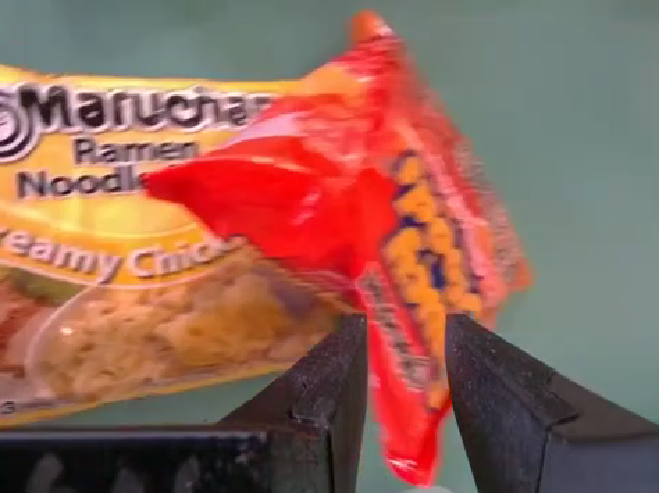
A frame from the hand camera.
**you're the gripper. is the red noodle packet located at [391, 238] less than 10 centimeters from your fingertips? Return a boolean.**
True

